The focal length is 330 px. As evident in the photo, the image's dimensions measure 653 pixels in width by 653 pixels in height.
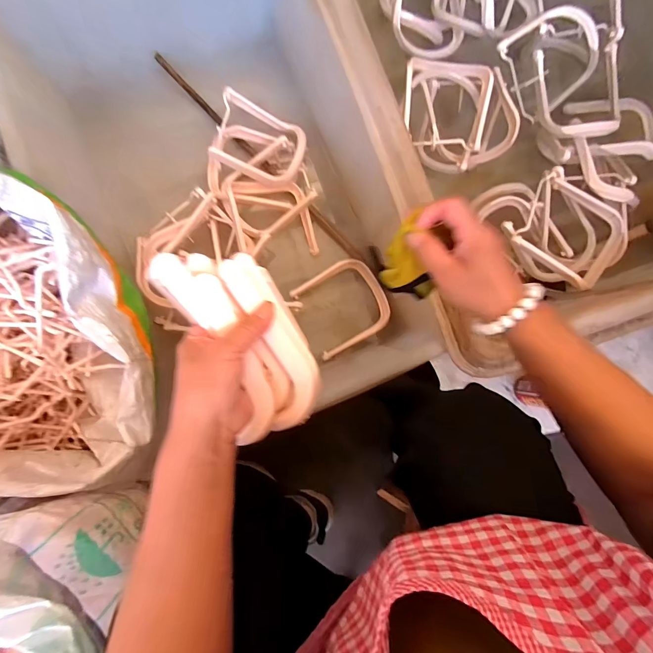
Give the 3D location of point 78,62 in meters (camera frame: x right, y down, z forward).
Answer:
(-0.486, -0.518, 0.650)

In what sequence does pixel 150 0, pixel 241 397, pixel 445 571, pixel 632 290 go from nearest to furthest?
pixel 445 571, pixel 241 397, pixel 632 290, pixel 150 0

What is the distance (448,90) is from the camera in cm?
70.9

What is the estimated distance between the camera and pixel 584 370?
28.0 centimetres

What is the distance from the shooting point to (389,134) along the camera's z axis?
54.2 cm

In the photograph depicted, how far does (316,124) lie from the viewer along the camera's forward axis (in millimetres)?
787

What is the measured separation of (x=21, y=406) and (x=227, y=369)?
0.476 meters

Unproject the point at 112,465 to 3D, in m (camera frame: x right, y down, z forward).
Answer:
(-0.258, 0.168, 0.400)

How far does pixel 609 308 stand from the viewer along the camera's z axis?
0.546 metres

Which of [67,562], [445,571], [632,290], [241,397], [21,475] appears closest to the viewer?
[445,571]

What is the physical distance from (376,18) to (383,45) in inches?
1.99

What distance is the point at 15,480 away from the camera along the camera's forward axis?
1.314 ft

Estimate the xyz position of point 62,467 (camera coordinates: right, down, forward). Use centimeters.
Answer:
(-36.5, 19.5, 45.8)

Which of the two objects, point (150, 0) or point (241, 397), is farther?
point (150, 0)

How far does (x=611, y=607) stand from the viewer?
16.7 centimetres

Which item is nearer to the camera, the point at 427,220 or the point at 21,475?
the point at 427,220

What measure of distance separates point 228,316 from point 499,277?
0.795 feet

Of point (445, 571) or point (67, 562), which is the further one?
point (67, 562)

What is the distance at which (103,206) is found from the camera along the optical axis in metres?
0.718

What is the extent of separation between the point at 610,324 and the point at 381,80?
55.4cm

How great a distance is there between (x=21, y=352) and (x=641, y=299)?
94.5 cm

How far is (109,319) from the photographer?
0.420 meters

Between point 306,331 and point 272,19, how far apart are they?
72.7cm
